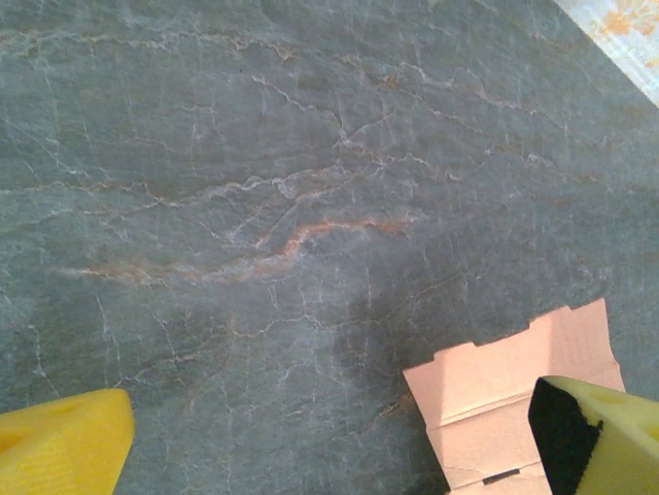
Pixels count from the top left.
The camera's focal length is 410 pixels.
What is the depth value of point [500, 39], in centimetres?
30.4 centimetres.
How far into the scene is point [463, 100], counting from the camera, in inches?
10.9 inches.
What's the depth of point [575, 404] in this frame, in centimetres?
7.7 centimetres.
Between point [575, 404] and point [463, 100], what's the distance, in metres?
0.244 metres.
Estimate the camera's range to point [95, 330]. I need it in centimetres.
15.5 centimetres.
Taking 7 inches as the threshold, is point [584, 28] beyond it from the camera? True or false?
True.
